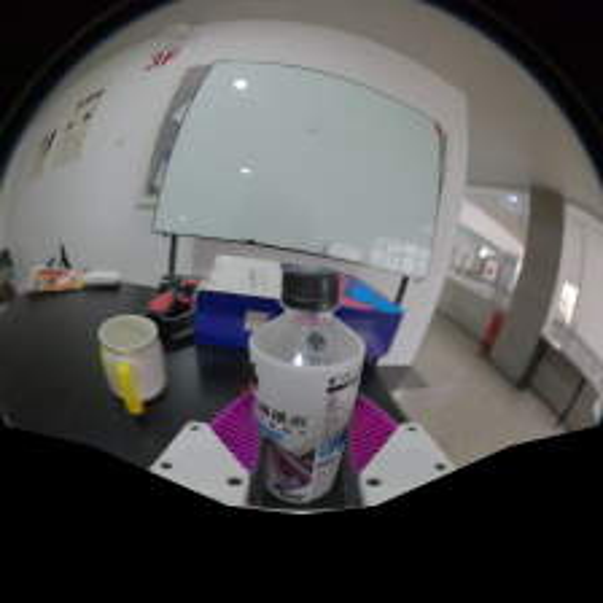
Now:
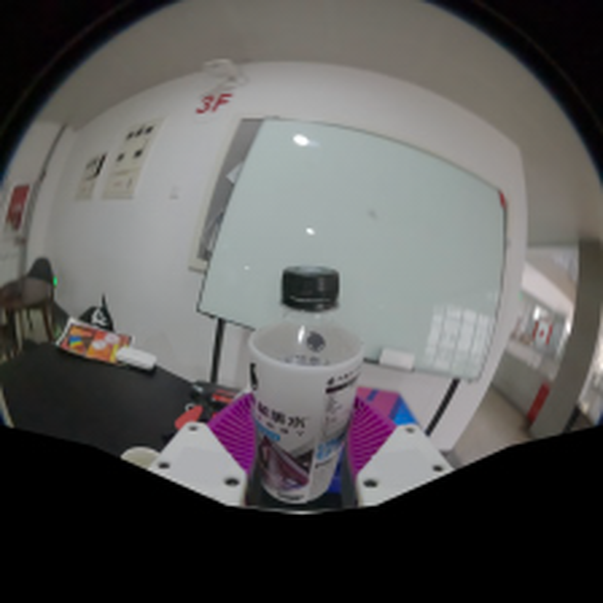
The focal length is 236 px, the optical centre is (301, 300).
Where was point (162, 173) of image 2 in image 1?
[110, 127]
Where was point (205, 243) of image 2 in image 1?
[152, 178]
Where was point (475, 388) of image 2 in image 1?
[423, 300]
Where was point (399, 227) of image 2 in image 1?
[338, 141]
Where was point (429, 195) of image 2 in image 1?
[366, 117]
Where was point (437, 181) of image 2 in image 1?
[374, 107]
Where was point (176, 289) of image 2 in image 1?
[124, 230]
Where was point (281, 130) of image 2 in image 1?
[229, 72]
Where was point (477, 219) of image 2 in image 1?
[413, 139]
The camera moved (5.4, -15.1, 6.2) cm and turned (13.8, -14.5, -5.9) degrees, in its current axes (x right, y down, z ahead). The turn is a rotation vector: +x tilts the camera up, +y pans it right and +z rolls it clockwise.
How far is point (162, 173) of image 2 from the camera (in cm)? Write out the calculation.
Same point in image 1: (110, 127)
Lens distortion: too large to triangulate
Estimated depth ≈ 124.2 cm
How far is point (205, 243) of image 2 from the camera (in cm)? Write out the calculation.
Same point in image 1: (152, 178)
Lens distortion: too large to triangulate
Estimated depth ≈ 125.6 cm
